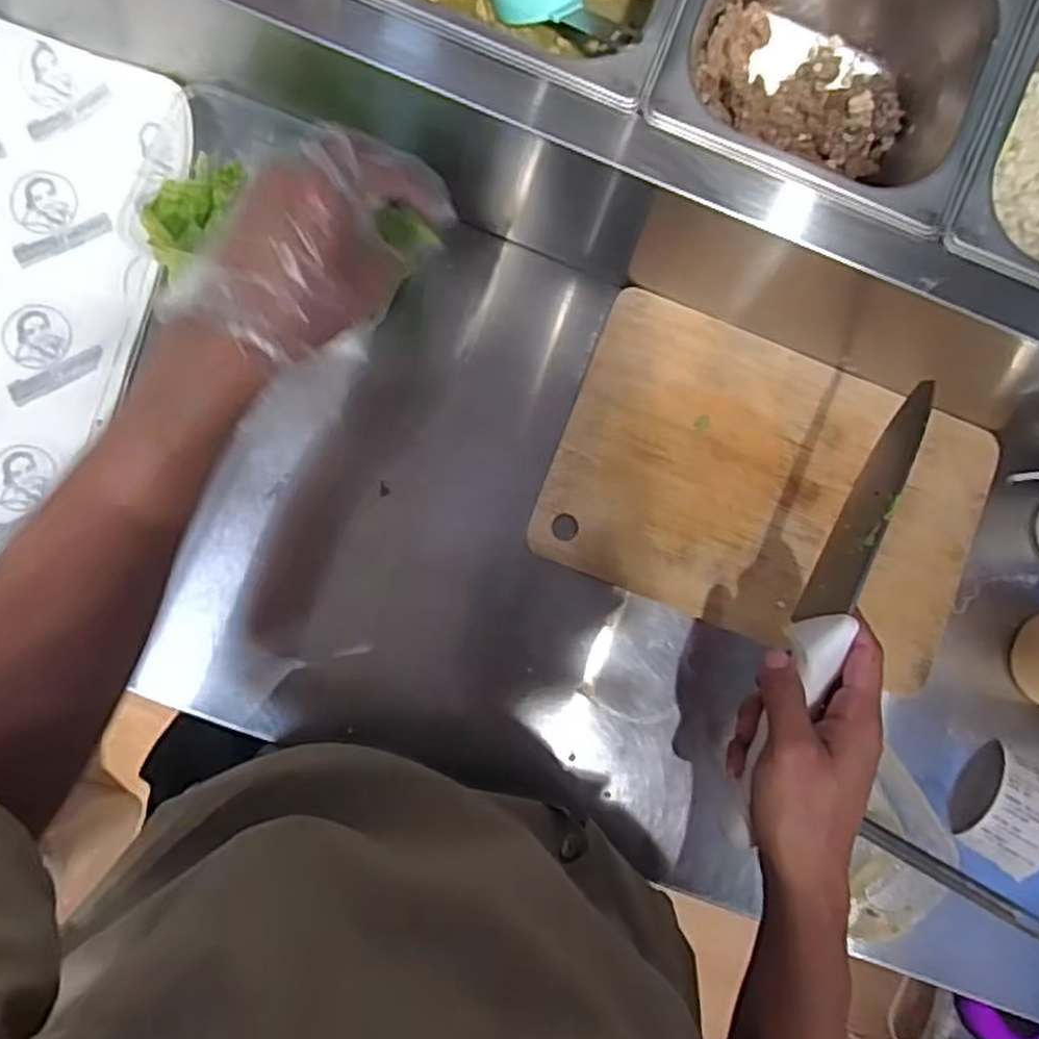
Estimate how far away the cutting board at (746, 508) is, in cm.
54.9
